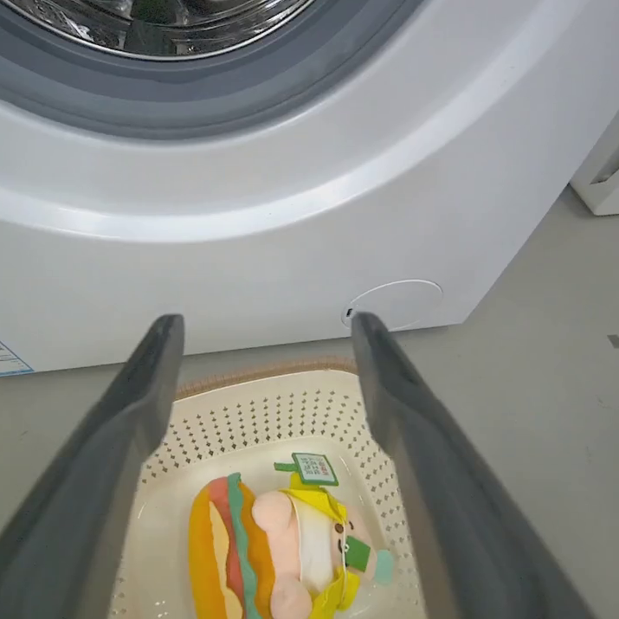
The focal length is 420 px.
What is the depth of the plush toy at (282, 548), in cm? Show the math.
Real size: about 15.9 cm
Endpoints: (189, 548), (372, 548)
Size in pixels = 372 - 189 = 183 px
Distance from the camera = focal length * real size / size in pixels = 420 * 15.9 / 183 = 36.5 cm
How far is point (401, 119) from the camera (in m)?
0.30
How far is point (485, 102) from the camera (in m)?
0.28
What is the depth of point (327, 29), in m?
0.26
